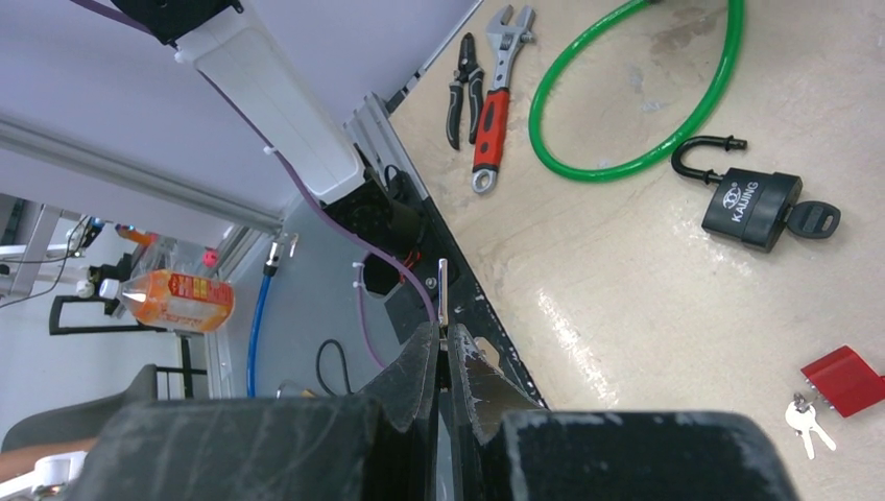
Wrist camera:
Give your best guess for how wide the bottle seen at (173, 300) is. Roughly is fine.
roughly 101 mm
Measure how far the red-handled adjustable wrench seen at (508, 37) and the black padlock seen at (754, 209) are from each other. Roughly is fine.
roughly 367 mm
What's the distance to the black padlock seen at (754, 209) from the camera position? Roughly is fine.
roughly 327 mm
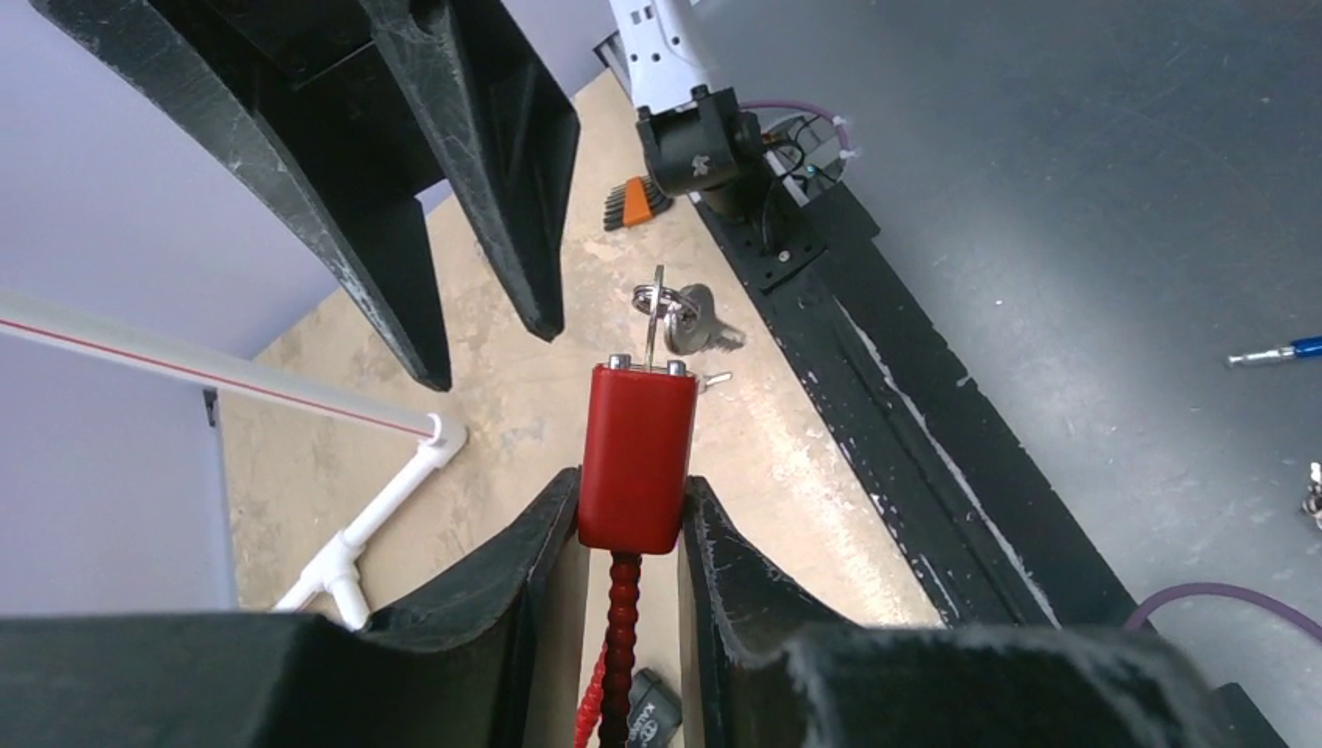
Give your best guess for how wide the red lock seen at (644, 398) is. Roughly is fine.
roughly 17 mm
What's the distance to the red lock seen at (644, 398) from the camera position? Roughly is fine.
roughly 110 mm
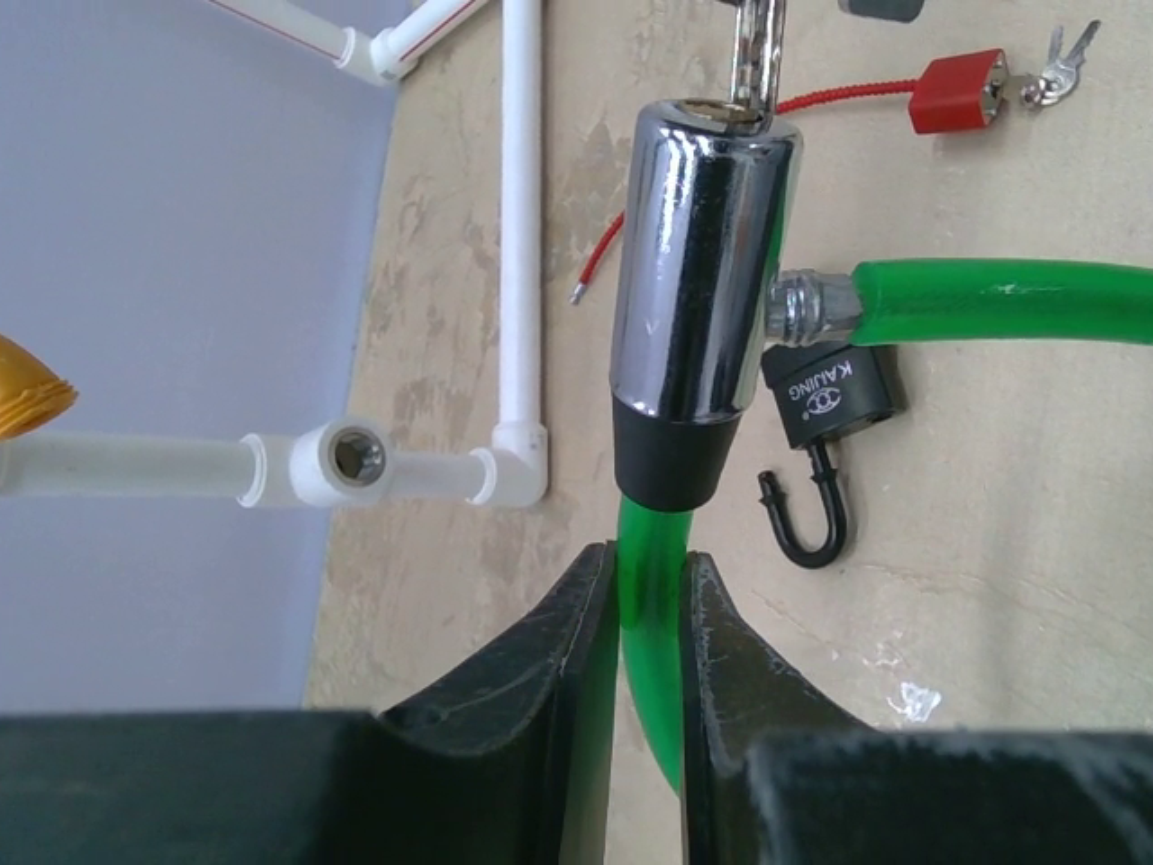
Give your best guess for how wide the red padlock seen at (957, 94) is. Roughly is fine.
roughly 37 mm
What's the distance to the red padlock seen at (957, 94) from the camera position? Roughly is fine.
roughly 310 mm
